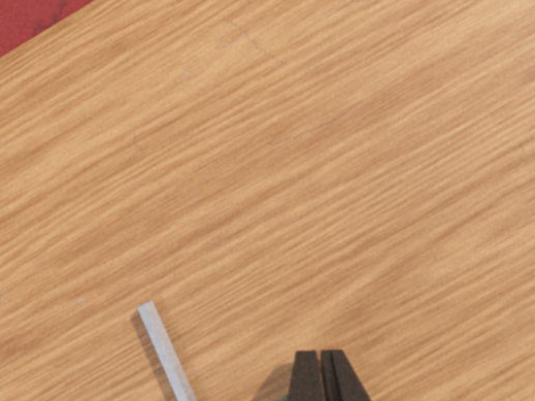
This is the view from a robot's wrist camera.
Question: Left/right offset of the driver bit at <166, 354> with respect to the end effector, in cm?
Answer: left by 4

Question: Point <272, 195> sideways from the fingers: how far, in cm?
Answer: left by 1

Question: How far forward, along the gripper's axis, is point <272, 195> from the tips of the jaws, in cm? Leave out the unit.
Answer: 2

